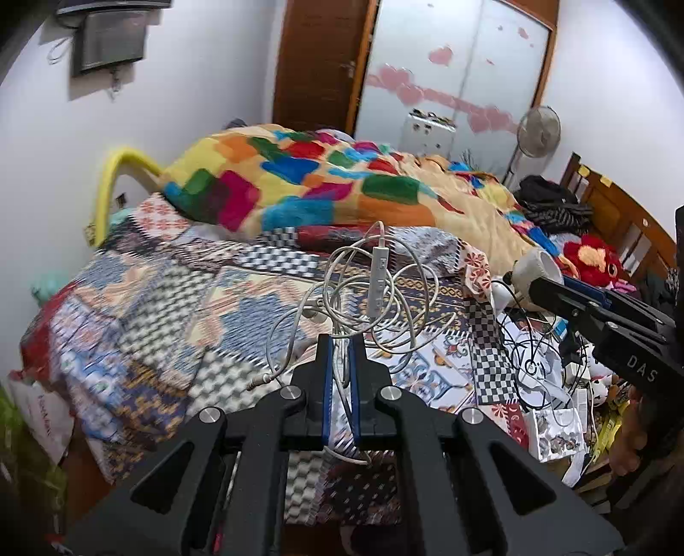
Q: Are the camera and the point at (234,120) separated by more than 400 centimeters?
A: No.
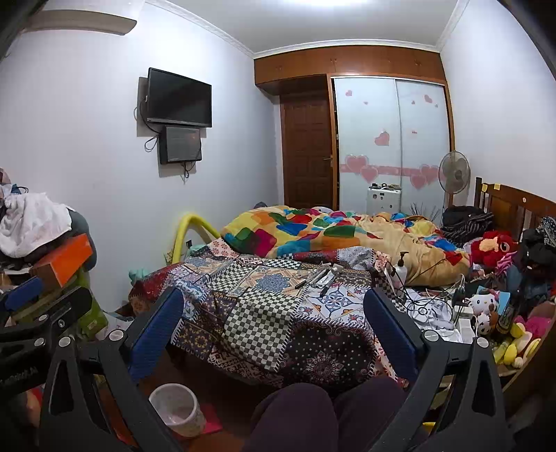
Q: Are the camera and the point at (92,209) separated by more than 200 centimeters?
A: No.
